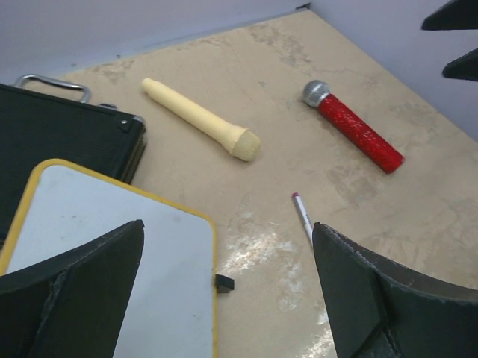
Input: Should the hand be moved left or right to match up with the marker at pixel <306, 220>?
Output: right
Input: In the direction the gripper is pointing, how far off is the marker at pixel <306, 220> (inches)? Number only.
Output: 6.5
